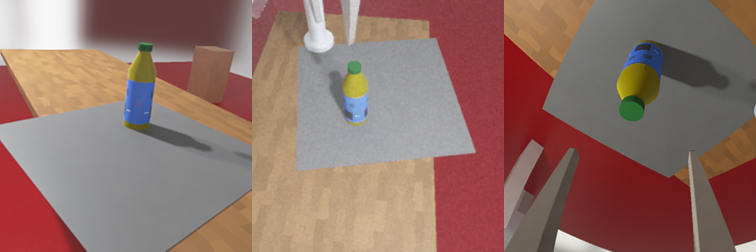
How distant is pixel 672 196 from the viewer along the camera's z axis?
7.907ft

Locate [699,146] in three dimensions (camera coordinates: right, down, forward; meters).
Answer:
(0.182, 0.055, 0.522)

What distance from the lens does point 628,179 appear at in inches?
89.84

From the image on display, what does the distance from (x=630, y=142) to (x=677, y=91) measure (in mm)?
197

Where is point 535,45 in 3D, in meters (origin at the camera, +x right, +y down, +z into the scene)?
(-0.214, -0.175, 0.406)

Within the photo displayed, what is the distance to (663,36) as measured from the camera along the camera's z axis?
35.5 cm

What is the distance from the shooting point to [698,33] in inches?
13.26

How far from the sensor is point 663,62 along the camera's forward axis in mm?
390

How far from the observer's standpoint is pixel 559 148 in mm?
2129

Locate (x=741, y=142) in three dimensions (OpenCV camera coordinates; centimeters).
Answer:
(29.2, 4.4, 49.0)

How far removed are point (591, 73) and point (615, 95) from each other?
0.233ft

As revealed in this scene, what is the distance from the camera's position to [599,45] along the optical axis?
388mm

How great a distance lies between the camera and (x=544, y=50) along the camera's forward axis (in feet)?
1.351

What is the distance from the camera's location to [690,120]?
47.2cm
